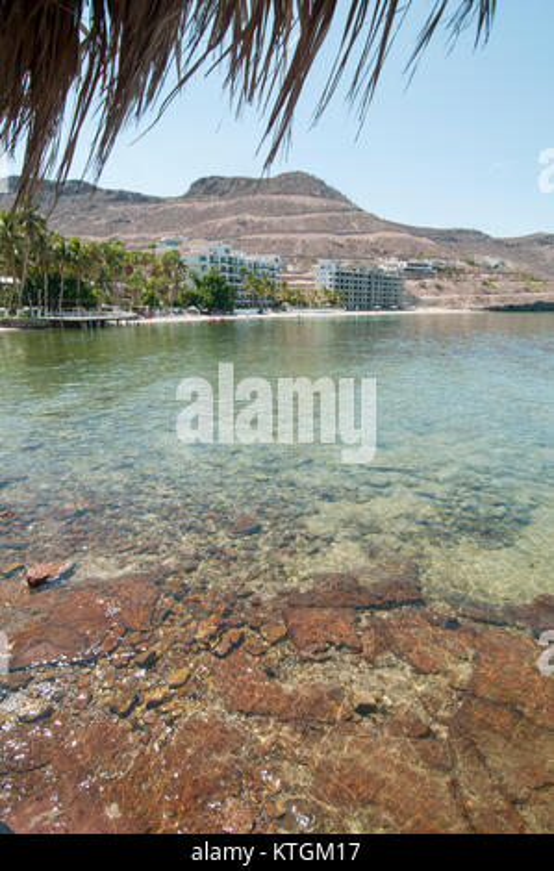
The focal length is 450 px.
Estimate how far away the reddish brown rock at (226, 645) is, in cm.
369.9
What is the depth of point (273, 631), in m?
3.814
